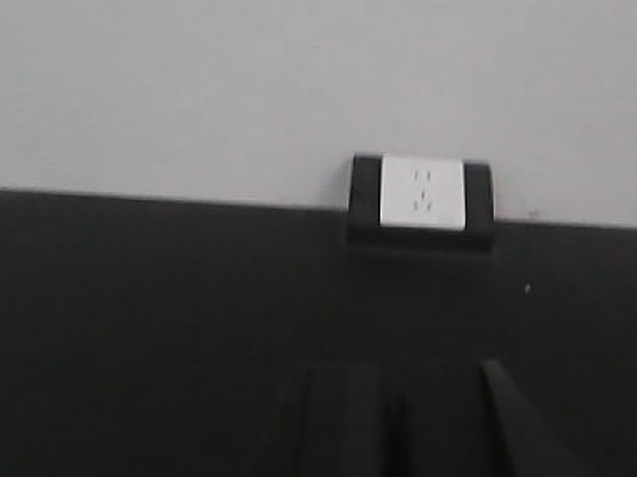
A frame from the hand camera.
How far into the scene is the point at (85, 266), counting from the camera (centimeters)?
76.0 centimetres

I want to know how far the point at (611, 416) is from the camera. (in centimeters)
59.4 centimetres

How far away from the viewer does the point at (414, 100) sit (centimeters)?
83.1 centimetres

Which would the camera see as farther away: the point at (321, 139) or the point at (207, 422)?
the point at (321, 139)

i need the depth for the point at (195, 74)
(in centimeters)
83.6 centimetres

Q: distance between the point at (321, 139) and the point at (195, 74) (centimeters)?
14.1 centimetres

